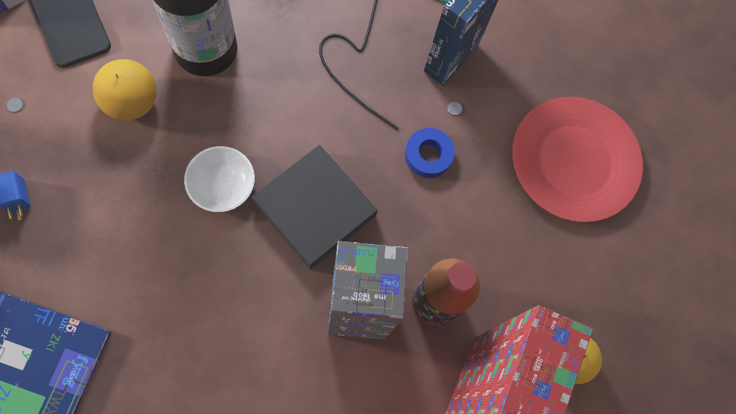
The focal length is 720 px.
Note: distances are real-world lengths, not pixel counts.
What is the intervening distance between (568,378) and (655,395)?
34.5 cm

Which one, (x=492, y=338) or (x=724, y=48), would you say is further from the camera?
(x=724, y=48)

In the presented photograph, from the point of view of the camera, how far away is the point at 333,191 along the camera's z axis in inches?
36.38

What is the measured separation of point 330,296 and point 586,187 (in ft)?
1.242

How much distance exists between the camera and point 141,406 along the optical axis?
2.828 ft

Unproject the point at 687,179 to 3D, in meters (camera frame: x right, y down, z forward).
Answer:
(0.444, -0.038, 0.996)

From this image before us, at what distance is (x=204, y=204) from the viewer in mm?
923

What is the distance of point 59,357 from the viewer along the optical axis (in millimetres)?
857

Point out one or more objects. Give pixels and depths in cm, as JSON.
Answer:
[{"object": "bottle", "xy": [446, 292], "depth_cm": 77.5}, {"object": "coin", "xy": [454, 108], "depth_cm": 100.0}, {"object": "plug", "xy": [13, 194], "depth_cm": 88.5}, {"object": "plate", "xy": [577, 158], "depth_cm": 98.9}]

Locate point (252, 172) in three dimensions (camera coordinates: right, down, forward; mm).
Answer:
(-150, -44, 934)

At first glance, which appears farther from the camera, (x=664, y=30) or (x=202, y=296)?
(x=664, y=30)

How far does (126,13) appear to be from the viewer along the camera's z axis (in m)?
1.008

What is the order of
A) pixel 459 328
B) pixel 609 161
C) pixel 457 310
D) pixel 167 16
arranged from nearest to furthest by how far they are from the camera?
pixel 457 310
pixel 167 16
pixel 459 328
pixel 609 161

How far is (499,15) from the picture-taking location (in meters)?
1.049

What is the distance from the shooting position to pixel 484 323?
0.919m

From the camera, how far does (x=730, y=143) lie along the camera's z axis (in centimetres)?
101.7

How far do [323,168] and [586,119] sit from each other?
0.376 meters

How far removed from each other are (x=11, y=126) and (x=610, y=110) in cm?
81.2
